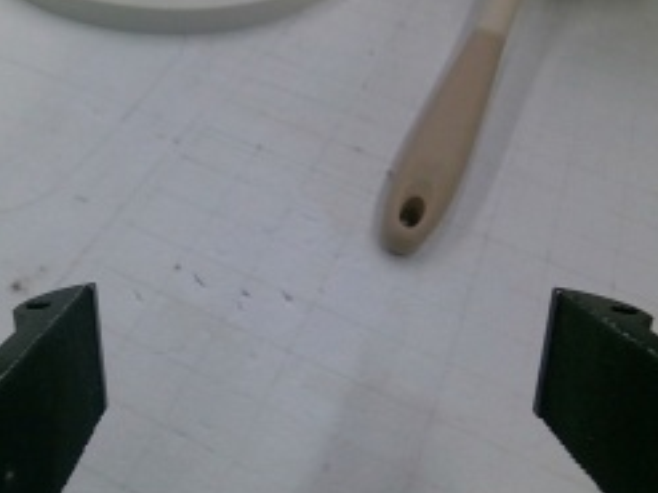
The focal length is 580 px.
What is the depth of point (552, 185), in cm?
23.8
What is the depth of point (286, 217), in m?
0.215
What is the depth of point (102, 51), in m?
0.262
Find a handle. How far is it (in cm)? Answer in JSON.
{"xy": [427, 174], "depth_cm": 21.2}
